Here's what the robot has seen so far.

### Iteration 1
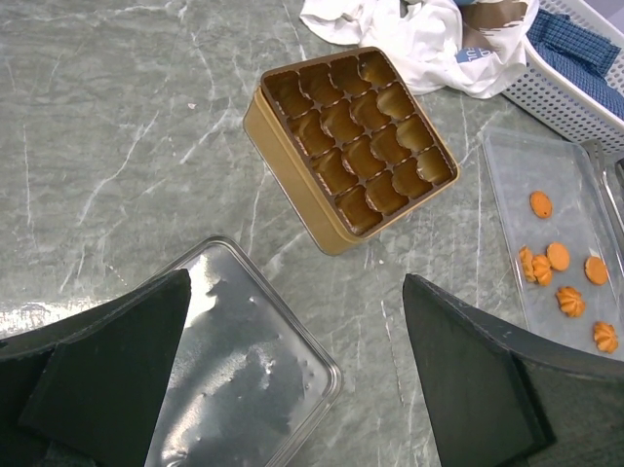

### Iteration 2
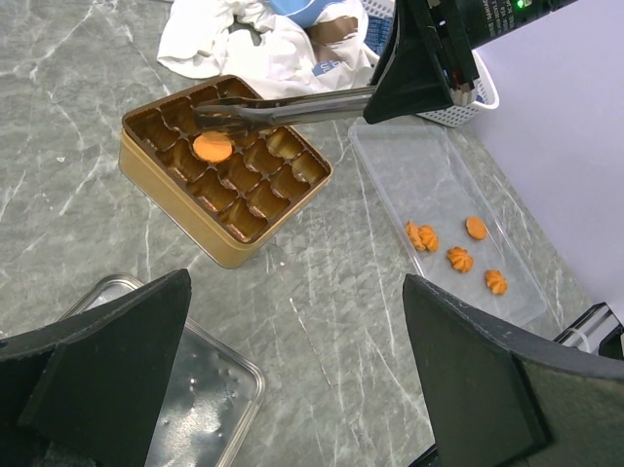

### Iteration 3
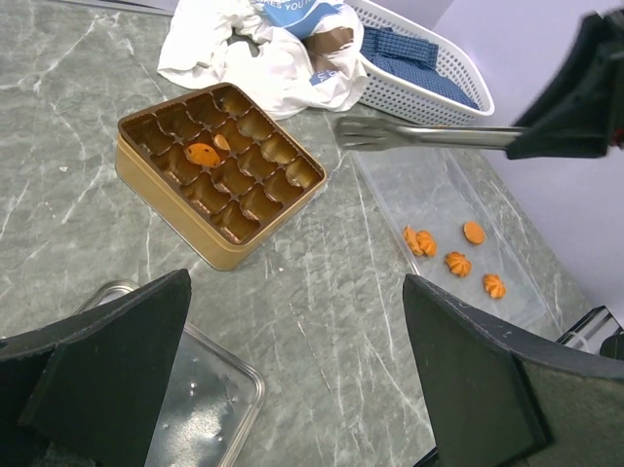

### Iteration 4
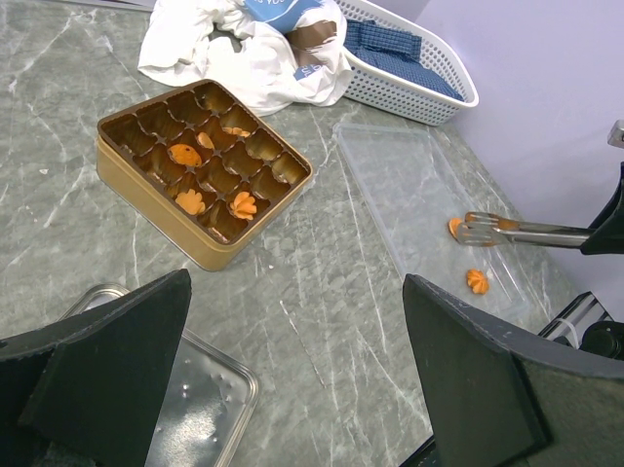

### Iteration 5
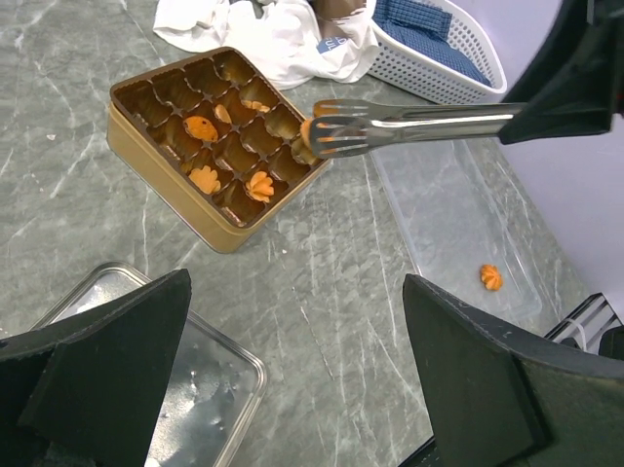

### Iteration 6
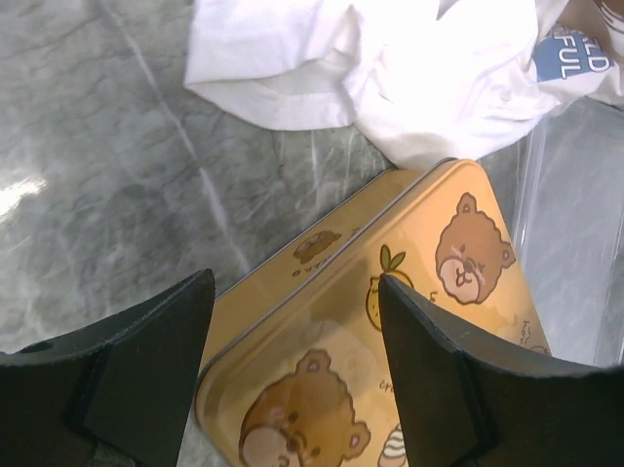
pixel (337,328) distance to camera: 15.8 centimeters
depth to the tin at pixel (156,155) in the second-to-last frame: 34.5 centimeters
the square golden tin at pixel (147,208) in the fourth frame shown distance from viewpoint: 39.6 centimeters
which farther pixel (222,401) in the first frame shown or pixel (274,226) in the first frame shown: pixel (274,226) in the first frame shown
